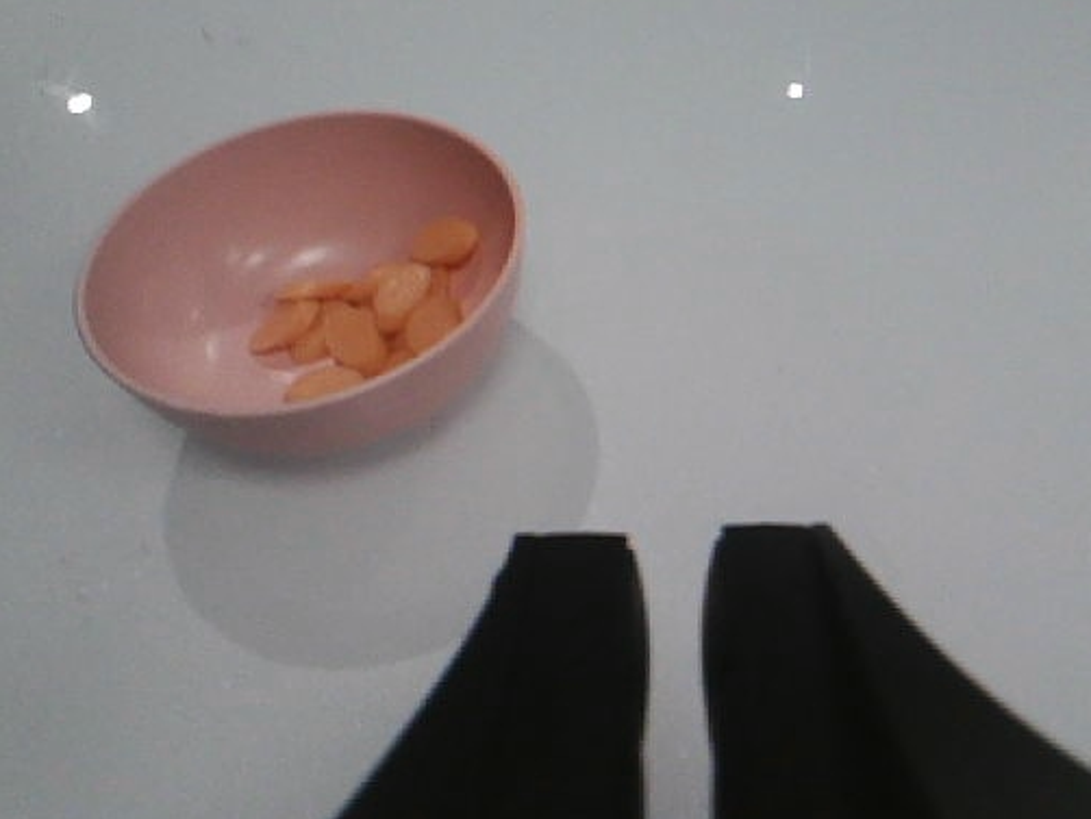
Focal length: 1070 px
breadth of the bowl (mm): 128
